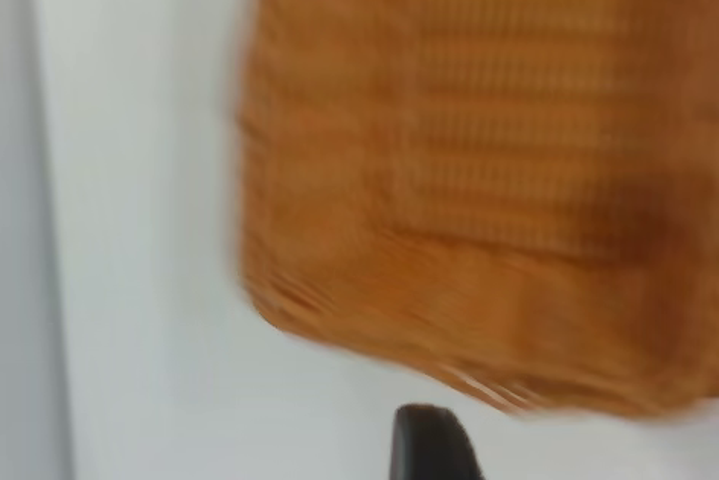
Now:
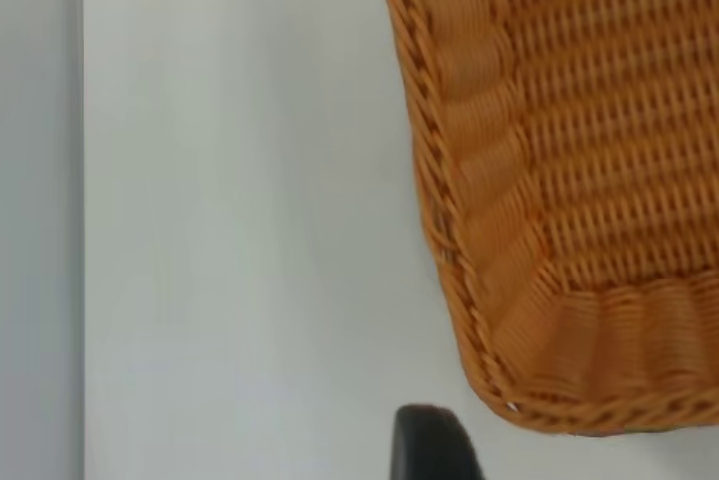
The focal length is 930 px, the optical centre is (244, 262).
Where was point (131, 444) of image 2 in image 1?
[108, 465]
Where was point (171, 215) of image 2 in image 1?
[136, 222]
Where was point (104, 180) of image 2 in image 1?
[62, 188]
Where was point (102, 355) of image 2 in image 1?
[72, 373]
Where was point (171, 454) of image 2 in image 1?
[151, 474]
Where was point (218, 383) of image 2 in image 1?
[196, 396]
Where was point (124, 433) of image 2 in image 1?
[99, 454]
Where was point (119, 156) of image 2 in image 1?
[76, 161]
